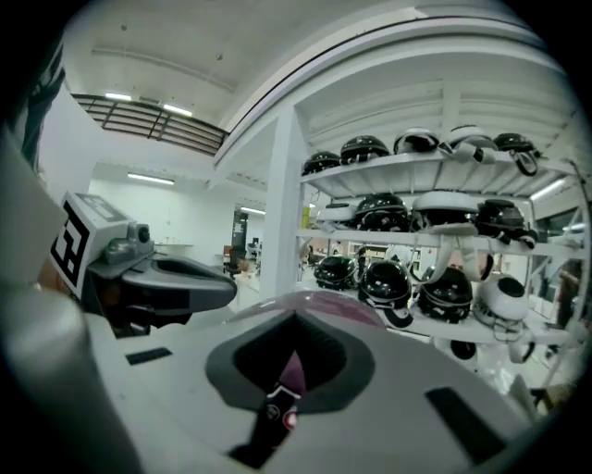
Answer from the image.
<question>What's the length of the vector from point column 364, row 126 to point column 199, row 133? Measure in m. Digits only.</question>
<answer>3.508</answer>
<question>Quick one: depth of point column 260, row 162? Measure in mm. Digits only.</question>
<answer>2599</answer>
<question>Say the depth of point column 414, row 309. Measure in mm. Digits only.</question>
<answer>612</answer>
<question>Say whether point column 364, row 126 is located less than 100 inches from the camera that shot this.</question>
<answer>Yes.</answer>
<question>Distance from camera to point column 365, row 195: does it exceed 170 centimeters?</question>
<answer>No.</answer>
